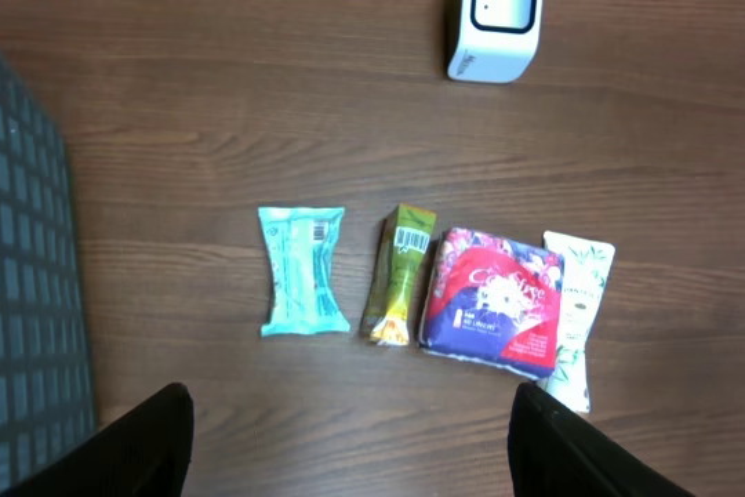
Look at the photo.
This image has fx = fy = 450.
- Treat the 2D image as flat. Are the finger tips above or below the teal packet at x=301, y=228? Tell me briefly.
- The finger tips appear below the teal packet at x=301, y=228 in the 2D image.
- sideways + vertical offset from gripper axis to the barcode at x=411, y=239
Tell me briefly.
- Shift 6 centimeters to the right and 11 centimeters down.
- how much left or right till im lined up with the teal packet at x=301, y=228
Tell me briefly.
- Around 4 centimeters to the left.
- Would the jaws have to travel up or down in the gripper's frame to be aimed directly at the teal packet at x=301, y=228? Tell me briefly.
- Shift down.
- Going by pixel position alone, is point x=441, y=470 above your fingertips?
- No.
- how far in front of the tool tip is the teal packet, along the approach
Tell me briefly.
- 35 centimeters ahead.
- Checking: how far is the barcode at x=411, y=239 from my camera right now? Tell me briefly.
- It's about 42 centimeters away.
